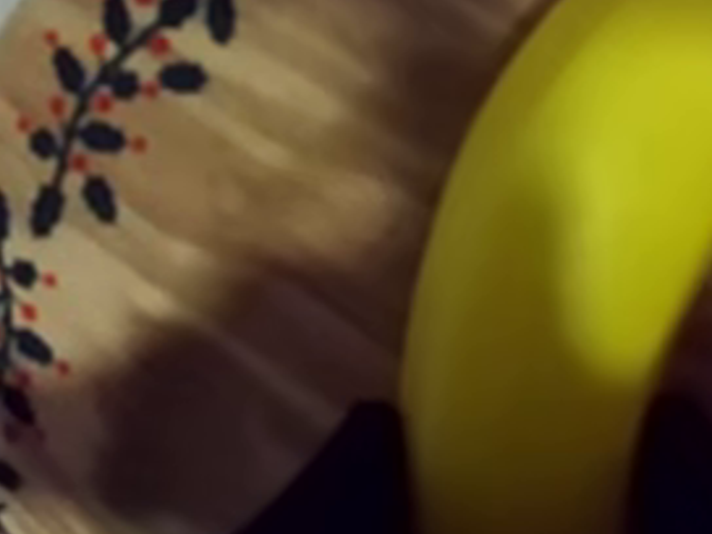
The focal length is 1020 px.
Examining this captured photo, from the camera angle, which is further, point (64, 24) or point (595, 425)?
point (64, 24)

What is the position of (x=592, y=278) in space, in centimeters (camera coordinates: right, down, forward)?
(2.6, 0.1, 11.2)

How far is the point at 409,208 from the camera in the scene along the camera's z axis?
142 mm

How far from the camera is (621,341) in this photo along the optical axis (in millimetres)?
114

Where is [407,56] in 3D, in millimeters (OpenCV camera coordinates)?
(7, -29, 138)

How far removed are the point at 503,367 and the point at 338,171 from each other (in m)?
0.042

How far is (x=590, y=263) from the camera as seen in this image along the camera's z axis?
4.38 inches

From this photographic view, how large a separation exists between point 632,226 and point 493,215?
0.052 ft

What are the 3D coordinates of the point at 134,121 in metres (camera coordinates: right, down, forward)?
(-0.033, -0.021, 0.149)

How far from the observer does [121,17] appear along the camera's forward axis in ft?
0.477

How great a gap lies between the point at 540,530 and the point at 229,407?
0.057 m

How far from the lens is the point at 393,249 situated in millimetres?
144

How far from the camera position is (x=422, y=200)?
0.142 meters

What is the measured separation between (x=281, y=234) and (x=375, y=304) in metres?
0.017

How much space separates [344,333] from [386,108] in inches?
1.31

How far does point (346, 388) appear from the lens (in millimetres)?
151

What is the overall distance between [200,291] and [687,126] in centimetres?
7.7

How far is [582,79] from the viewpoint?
11.0 centimetres

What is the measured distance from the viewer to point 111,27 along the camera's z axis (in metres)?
0.146

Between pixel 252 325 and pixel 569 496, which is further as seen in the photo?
pixel 252 325

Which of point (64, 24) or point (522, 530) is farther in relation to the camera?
point (64, 24)
